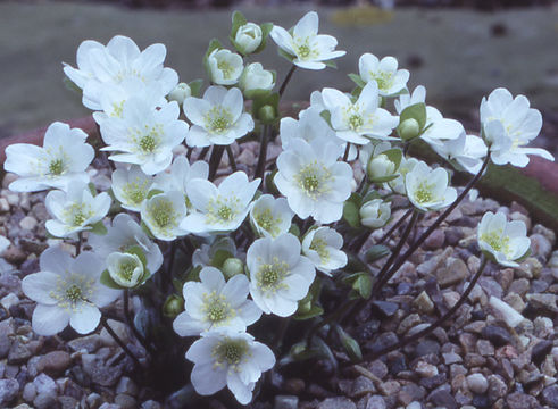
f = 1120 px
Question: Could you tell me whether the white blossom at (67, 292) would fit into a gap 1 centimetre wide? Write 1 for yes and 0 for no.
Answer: 0

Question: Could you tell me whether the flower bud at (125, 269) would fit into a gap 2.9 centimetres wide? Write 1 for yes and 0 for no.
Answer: 1

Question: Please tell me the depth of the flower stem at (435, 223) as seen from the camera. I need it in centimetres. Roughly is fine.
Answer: 36 centimetres

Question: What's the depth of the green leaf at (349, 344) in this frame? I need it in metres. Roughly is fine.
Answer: 0.37 metres

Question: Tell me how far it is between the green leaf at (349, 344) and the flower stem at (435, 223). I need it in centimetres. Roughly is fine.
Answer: 5 centimetres

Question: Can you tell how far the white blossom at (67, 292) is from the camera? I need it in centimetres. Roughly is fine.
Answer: 34 centimetres

